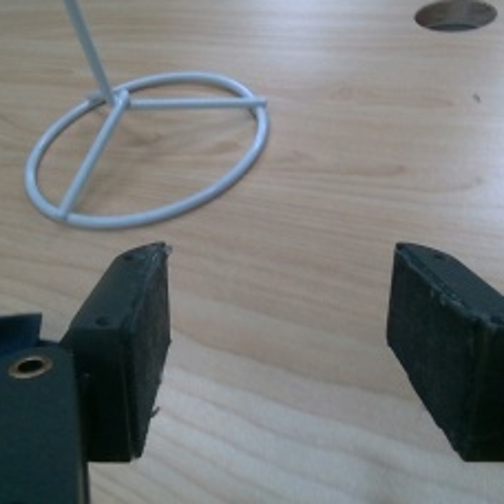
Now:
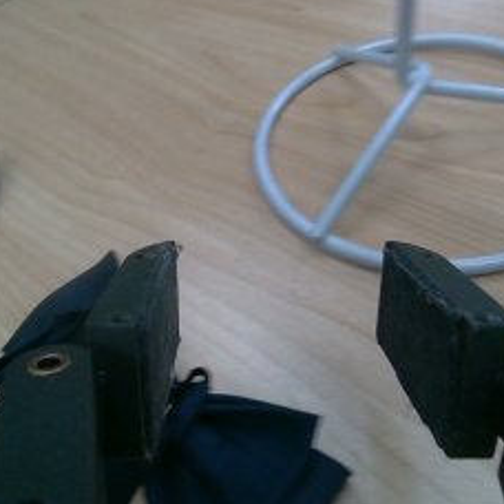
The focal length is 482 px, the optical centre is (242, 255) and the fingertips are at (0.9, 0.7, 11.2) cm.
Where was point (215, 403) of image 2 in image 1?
out of view
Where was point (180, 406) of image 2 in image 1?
out of view
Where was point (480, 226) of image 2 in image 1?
[176, 189]
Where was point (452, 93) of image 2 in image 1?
[150, 107]
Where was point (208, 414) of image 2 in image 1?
out of view
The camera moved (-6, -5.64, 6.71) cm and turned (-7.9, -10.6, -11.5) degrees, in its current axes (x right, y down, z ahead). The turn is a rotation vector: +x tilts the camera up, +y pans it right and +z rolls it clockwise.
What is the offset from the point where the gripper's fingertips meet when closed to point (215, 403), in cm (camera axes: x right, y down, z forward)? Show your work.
Same point in image 1: out of view, so can't triangulate
Depth by eye ≈ 13.0 cm
Right of the camera = (x − centre x) × depth / focal length = (215 − 242) × 13.0 / 482 = -0.7 cm
Down from the camera = (y − centre y) × depth / focal length = (403 − 255) × 13.0 / 482 = 4.0 cm
Offset = (right, down, depth) − fingertips = (-0.7, 4.0, 13.0) − (0.9, 0.7, 11.2) = (-1.6, 3.3, 1.8) cm
Between the fingers? no
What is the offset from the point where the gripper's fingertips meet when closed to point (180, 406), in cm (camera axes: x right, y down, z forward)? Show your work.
Same point in image 1: out of view, so can't triangulate
Depth by eye ≈ 12.8 cm
Right of the camera = (x − centre x) × depth / focal length = (180 − 242) × 12.8 / 482 = -1.6 cm
Down from the camera = (y − centre y) × depth / focal length = (406 − 255) × 12.8 / 482 = 4.0 cm
Offset = (right, down, depth) − fingertips = (-1.6, 4.0, 12.8) − (0.9, 0.7, 11.2) = (-2.5, 3.3, 1.6) cm
Between the fingers? no
